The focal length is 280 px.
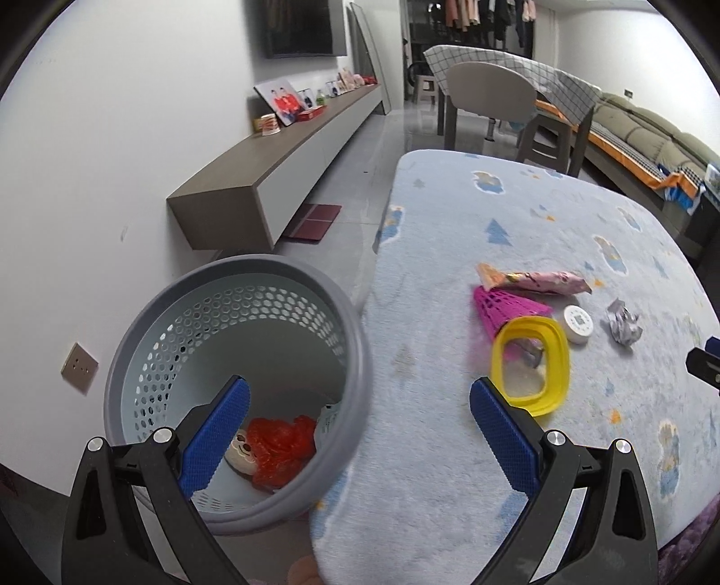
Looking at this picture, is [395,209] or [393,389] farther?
[395,209]

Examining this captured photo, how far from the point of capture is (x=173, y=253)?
68.1cm

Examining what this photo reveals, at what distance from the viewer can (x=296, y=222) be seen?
1.107 m

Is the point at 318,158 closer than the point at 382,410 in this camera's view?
No

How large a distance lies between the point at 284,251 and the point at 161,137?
2.025 feet

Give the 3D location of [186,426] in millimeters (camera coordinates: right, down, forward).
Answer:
(-57, 41, 70)

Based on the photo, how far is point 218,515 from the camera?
0.116 meters

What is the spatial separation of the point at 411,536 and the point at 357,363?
0.411ft

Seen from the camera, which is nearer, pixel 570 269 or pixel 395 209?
pixel 570 269

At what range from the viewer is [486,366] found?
199mm

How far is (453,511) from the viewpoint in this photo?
0.431 ft

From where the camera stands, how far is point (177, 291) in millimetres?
262

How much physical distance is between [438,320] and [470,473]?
0.426 ft

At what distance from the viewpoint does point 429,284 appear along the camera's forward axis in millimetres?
259

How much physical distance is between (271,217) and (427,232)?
51.2 centimetres

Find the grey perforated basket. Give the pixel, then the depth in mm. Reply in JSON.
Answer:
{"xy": [134, 341], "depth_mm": 223}

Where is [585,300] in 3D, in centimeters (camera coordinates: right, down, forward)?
(25.0, -0.1, 23.2)

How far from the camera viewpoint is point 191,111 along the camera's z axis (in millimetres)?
599
